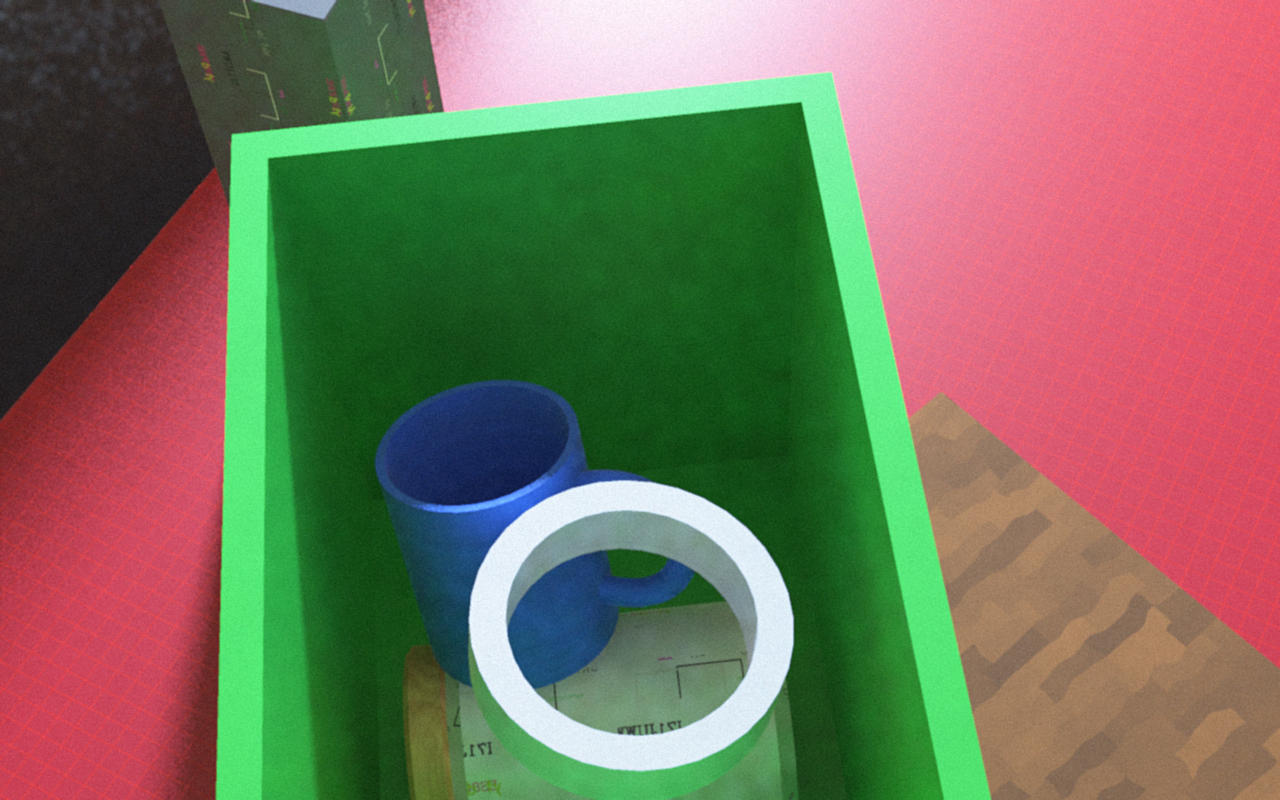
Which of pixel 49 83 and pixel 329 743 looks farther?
pixel 49 83

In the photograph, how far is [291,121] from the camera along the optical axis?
748mm

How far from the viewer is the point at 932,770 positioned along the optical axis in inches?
19.94

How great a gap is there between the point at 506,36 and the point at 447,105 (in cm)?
5.3

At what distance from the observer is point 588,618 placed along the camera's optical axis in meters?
0.647

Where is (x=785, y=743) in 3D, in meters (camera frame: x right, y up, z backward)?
(0.050, -0.117, -0.653)

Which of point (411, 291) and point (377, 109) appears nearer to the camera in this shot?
point (411, 291)

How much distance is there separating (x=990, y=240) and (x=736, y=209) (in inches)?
9.36

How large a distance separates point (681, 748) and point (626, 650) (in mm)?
117

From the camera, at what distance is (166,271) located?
88.3cm

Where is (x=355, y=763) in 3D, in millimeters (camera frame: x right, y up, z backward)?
(-100, -128, -675)

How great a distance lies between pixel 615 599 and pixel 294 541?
0.377 ft

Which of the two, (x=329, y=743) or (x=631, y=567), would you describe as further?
(x=631, y=567)

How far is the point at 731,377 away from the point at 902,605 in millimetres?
241

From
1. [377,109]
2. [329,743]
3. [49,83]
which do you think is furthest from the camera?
[49,83]

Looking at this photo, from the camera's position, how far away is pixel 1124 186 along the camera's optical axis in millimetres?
888

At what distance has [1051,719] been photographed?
0.740 metres

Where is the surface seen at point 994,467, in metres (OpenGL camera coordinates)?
(0.149, -0.028, -0.805)

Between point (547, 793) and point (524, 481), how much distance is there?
0.357 ft

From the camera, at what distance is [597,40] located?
95.5cm

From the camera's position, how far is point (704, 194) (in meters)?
0.663

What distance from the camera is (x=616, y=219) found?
670 millimetres

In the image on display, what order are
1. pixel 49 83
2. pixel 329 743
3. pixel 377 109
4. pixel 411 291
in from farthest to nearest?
pixel 49 83 → pixel 377 109 → pixel 411 291 → pixel 329 743
